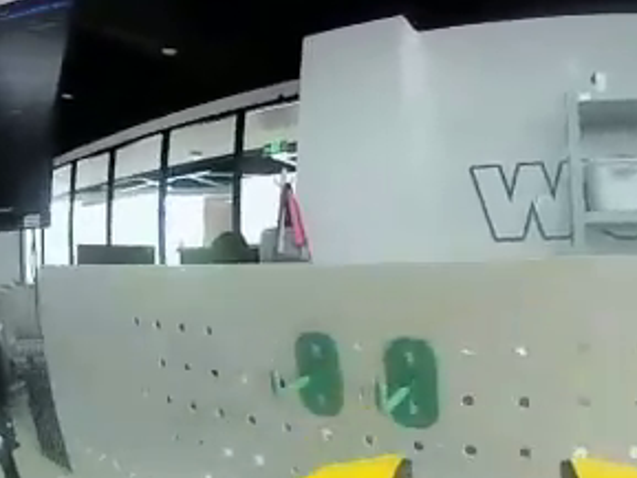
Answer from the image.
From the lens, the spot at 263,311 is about twenty-five centimetres away.
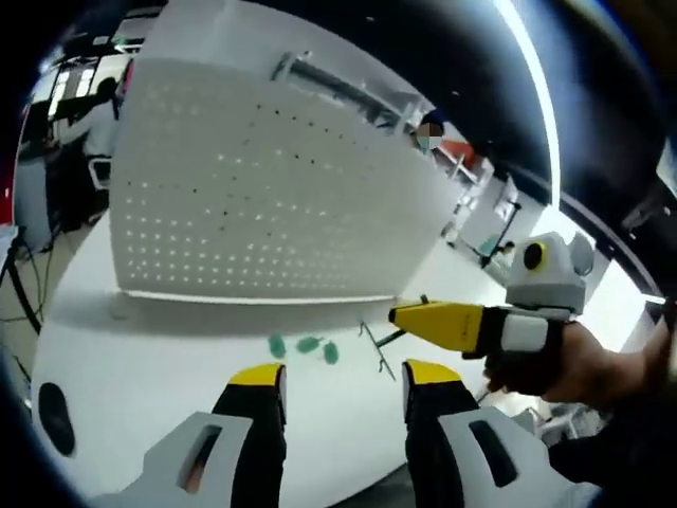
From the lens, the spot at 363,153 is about thirty-four centimetres away.
